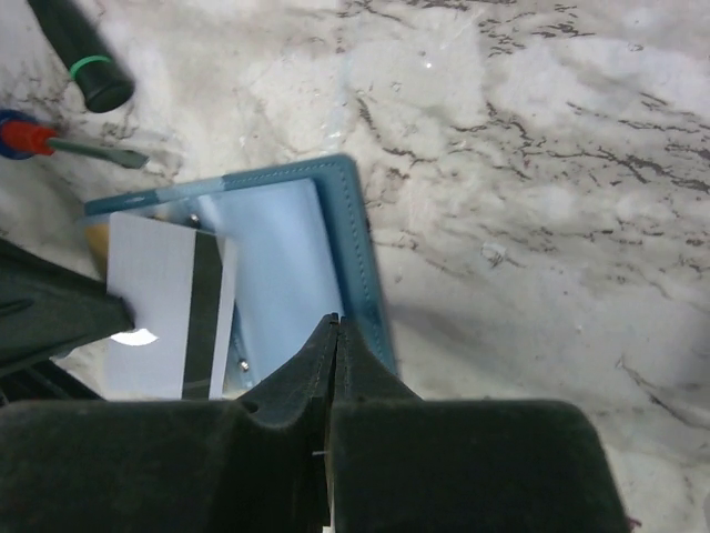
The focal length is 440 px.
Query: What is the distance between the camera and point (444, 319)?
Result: Approximately 15.0 cm.
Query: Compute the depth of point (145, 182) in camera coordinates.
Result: 19.7 cm, roughly.
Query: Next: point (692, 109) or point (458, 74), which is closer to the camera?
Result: Point (692, 109) is closer to the camera.
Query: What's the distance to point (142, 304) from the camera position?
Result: Depth: 19.0 cm.
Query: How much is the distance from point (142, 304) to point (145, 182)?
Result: Estimated: 5.6 cm.
